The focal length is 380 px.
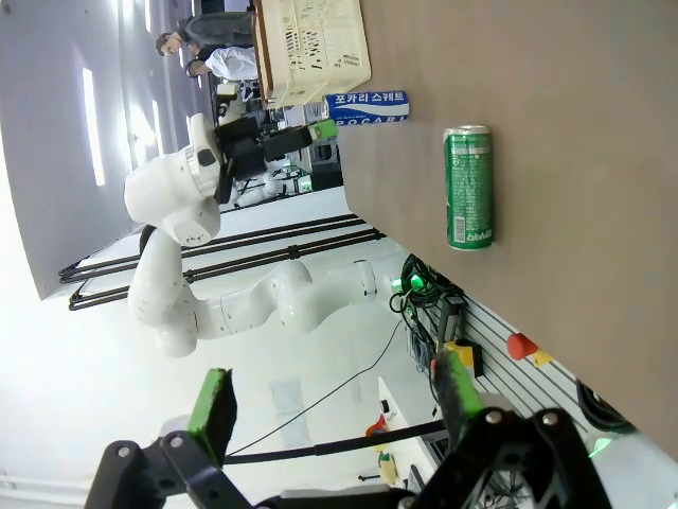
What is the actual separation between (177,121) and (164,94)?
2.138 ft

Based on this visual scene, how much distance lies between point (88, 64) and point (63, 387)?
8.657 feet

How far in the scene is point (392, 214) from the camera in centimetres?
77.1

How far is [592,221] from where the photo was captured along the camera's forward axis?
267 millimetres

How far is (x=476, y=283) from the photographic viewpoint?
0.488 meters

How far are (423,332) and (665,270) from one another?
2.728 feet

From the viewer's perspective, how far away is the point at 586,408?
1.329 ft

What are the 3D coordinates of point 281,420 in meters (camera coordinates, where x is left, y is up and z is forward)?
(0.378, -1.046, 2.352)

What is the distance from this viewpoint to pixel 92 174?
2623 mm

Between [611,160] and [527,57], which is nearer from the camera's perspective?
[611,160]

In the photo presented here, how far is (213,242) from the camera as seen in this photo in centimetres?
173.9

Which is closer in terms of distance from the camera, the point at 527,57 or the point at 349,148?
the point at 527,57

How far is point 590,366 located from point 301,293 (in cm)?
73.5

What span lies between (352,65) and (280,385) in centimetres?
196.2

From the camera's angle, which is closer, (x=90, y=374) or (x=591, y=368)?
(x=591, y=368)

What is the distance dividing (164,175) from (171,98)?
5.651 m

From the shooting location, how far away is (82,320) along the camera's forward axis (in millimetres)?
1768

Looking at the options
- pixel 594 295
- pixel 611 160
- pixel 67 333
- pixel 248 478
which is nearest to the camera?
pixel 611 160

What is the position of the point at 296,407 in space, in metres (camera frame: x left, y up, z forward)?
(0.275, -0.945, 2.341)

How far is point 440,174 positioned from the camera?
1.732 feet

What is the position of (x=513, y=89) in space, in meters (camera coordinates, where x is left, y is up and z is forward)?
(-0.173, 0.170, 0.325)

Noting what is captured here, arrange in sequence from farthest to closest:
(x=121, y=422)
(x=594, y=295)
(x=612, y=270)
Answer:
1. (x=121, y=422)
2. (x=594, y=295)
3. (x=612, y=270)

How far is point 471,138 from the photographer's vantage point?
373mm
